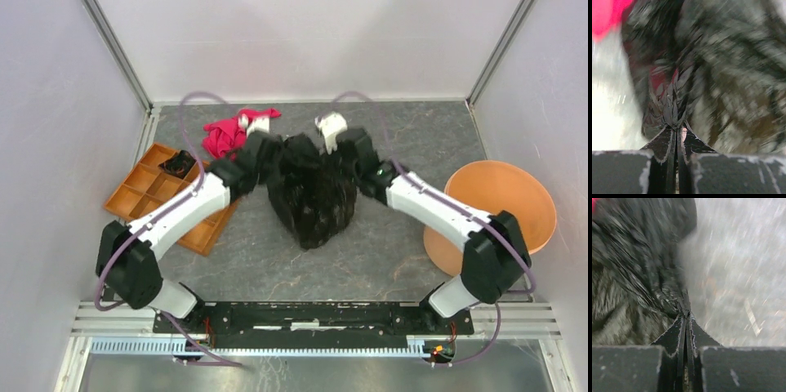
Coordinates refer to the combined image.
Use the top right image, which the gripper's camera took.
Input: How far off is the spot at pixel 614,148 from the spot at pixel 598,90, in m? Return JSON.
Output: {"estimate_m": 0.100}
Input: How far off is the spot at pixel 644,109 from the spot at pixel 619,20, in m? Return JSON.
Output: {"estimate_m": 0.141}
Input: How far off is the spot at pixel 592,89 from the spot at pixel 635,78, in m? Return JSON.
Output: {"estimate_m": 0.069}
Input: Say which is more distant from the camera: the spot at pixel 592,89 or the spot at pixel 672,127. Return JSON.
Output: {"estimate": "spot at pixel 592,89"}
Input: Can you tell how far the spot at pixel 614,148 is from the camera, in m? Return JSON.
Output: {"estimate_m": 0.282}
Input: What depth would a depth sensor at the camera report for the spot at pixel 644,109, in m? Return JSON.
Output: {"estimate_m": 0.281}
